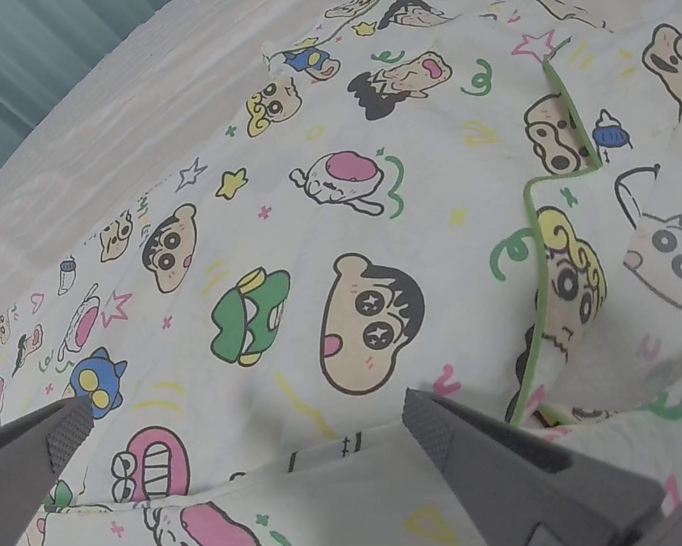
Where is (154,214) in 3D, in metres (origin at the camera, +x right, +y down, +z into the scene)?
(-0.133, -0.041, 0.210)

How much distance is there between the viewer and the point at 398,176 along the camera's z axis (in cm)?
15.3

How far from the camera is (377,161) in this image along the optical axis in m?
0.161

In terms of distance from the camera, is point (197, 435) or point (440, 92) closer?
point (197, 435)

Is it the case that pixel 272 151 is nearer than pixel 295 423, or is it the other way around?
pixel 295 423

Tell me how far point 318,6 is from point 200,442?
0.369 meters

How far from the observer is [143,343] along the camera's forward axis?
162 mm

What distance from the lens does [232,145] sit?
0.674 ft

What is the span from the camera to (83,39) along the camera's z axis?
87.3 cm

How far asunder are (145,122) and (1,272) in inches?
12.46

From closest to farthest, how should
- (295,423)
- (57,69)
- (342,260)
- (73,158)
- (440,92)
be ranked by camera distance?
(295,423), (342,260), (440,92), (73,158), (57,69)

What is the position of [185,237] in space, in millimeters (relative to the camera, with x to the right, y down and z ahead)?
(-95, -21, 188)

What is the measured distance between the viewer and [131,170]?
0.863ft

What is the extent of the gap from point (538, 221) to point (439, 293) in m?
0.042

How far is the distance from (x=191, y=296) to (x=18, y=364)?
21.2cm

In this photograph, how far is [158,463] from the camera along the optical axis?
0.126 meters

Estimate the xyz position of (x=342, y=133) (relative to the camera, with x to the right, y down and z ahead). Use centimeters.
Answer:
(0.4, -7.7, 17.7)

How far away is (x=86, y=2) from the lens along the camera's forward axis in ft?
2.549

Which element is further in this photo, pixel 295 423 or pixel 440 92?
pixel 440 92

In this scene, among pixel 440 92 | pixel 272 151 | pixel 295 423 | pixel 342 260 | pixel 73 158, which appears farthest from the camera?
pixel 73 158

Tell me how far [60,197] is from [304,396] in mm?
427

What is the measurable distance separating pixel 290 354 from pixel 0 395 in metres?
0.291

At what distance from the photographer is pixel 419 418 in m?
0.096
